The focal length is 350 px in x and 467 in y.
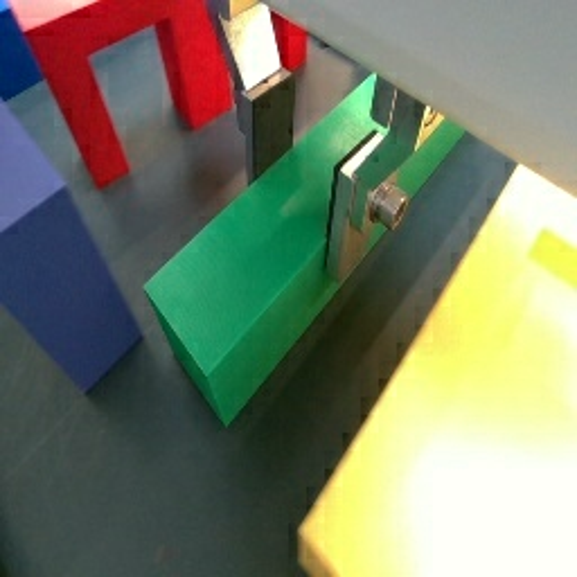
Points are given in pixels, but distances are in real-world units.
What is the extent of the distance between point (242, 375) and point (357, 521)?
2.38 inches

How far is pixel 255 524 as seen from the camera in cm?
12.3

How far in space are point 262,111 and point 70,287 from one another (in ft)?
0.271

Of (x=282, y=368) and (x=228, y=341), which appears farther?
(x=282, y=368)

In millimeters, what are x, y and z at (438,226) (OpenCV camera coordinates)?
(80, -25, 180)

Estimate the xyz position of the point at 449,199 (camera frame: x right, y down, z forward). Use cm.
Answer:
(9.0, -3.7, 18.8)

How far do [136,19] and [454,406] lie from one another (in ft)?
0.591

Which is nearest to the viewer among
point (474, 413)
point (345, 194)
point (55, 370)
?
point (474, 413)

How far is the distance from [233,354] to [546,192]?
0.109 m

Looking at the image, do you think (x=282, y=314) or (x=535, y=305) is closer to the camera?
(x=535, y=305)

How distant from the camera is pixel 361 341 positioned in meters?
0.153

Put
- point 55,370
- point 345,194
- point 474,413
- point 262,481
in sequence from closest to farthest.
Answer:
point 474,413, point 345,194, point 262,481, point 55,370

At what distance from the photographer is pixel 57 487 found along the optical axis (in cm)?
13.1

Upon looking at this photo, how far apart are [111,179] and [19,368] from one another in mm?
90

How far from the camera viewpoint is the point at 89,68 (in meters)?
0.166

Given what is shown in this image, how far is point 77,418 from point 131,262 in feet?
0.199

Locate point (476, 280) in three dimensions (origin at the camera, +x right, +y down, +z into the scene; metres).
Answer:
(0.055, -0.002, 0.100)

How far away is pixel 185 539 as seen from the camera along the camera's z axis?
0.122 meters

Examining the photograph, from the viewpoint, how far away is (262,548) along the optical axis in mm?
120

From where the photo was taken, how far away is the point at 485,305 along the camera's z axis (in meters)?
0.096

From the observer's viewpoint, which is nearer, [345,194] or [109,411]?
[345,194]

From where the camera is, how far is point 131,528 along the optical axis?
0.124m

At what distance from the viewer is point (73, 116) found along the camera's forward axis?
0.565 ft
